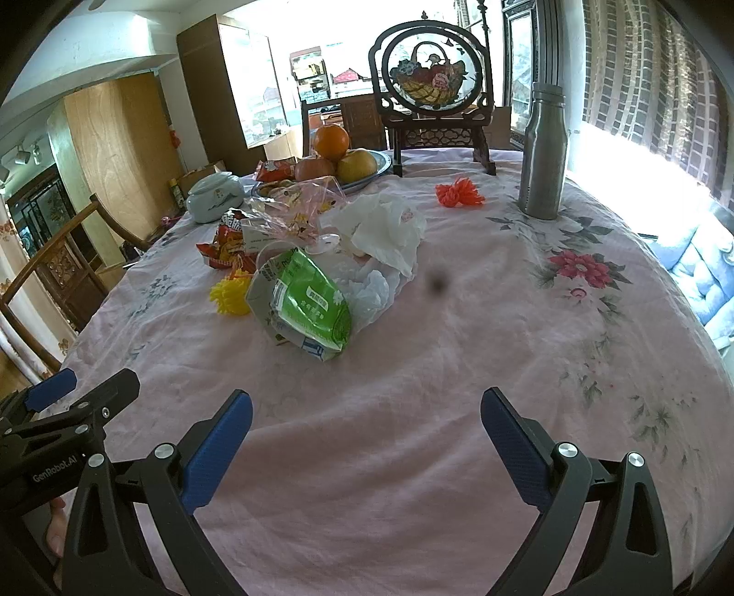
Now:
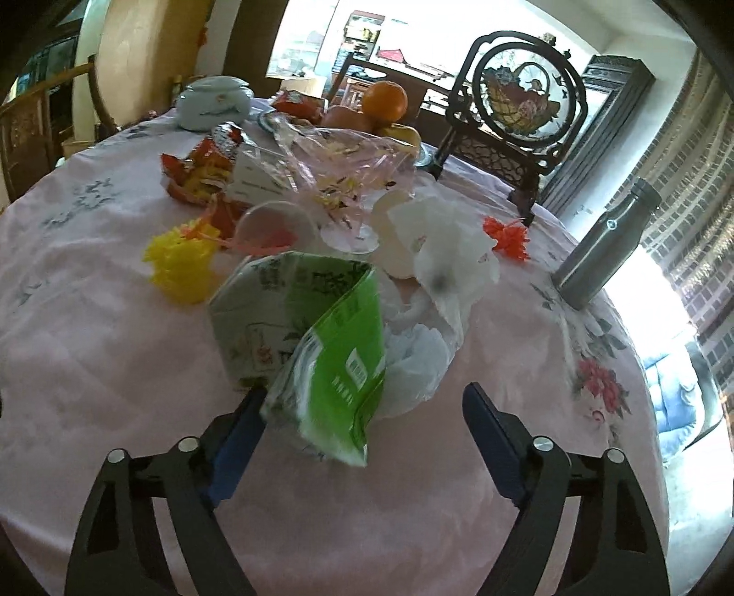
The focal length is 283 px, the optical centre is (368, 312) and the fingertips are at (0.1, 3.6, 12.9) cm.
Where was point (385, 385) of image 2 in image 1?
[350, 310]
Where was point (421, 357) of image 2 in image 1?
[368, 287]
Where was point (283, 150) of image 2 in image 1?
[262, 214]
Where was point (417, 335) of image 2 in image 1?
[367, 278]
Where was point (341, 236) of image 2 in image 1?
[316, 246]
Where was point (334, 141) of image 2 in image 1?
[292, 194]
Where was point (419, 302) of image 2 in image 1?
[369, 262]
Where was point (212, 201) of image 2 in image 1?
[238, 259]
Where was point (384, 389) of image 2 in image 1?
[350, 312]
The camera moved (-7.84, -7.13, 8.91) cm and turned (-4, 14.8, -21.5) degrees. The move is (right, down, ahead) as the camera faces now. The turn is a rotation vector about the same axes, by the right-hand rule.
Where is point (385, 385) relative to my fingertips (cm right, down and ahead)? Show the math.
Match in image 1: (350, 310)
Lens distortion: small
Corrected for the turn = (350, 310) rotated by (4, -14.8, 21.5) degrees = (281, 269)
Parallax in y = 269 − 385 = -116 px
Pixels from centre = 269 − 312 = -43 px
Depth = (focal length × move down − pixels from centre × move ahead) / parallax = (283 × (-7.13) − (-43) × 8.91) / (-116) = (-2017.79 − (-383.13)) / (-116) = -1634.66 / (-116) = 14.1 cm
Right of the camera = (x − centre x) × depth / focal length = (385 − 368) × 14.1 / 283 = 0.8 cm
Down from the camera = (y − centre y) × depth / focal length = (385 − 312) × 14.1 / 283 = 3.6 cm
From the fingertips = (right, down, depth) − fingertips = (0.8, 3.6, 14.1) − (0.1, 3.6, 12.9) = (0.7, 0.0, 1.2) cm
If I closed now, would that point be between the fingertips? maybe
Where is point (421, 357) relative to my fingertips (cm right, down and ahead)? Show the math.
Match in image 1: (368, 287)
Lens distortion: small
Corrected for the turn = (368, 287) rotated by (4, -14.8, 21.5) degrees = (308, 254)
Parallax in x = 308 − 421 = -113 px
Pixels from centre = 308 − 368 = -60 px
Depth = (focal length × move right − pixels from centre × move ahead) / parallax = (283 × (-7.84) − (-60) × 8.91) / (-113) = (-2218.72 − (-534.6)) / (-113) = -1684.12 / (-113) = 14.9 cm
Right of the camera = (x − centre x) × depth / focal length = (421 − 368) × 14.9 / 283 = 2.8 cm
Down from the camera = (y − centre y) × depth / focal length = (357 − 312) × 14.9 / 283 = 2.4 cm
From the fingertips = (right, down, depth) − fingertips = (2.8, 2.4, 14.9) − (0.1, 3.6, 12.9) = (2.7, -1.2, 2.0) cm
If I closed now, would that point be between the fingertips? no
